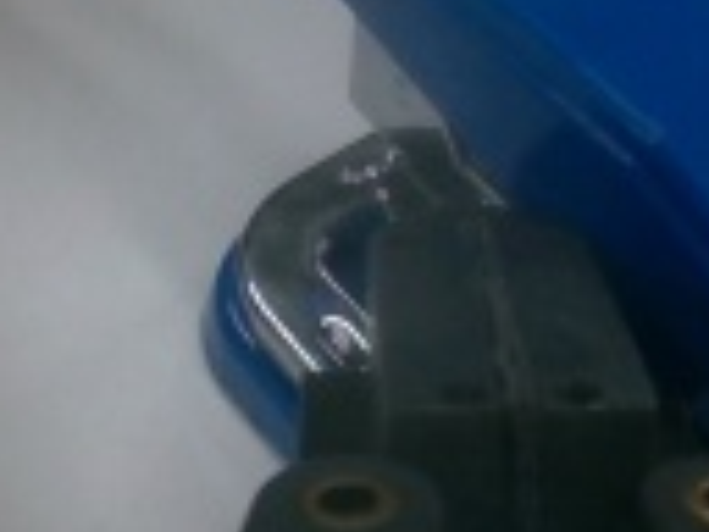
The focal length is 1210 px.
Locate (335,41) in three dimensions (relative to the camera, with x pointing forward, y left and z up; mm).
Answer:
(179, 3, 33)

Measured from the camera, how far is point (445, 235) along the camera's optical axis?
0.090m

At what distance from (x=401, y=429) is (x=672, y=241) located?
0.090 ft

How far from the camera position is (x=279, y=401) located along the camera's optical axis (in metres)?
0.132

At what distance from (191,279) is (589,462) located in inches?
3.44

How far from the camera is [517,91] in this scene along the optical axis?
9.7 centimetres

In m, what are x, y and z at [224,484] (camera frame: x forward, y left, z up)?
(0.134, 0.014, -0.024)

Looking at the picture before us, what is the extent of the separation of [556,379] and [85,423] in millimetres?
79

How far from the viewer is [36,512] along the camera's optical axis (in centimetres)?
13.2

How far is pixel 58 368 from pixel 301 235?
0.035 meters

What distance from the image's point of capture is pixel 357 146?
5.58 inches

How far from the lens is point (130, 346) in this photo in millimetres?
145

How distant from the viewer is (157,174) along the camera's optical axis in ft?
0.533

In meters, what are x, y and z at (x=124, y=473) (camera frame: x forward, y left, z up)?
(0.135, 0.026, -0.023)

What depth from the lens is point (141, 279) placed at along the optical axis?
0.497 ft

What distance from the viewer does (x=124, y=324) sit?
0.147 m
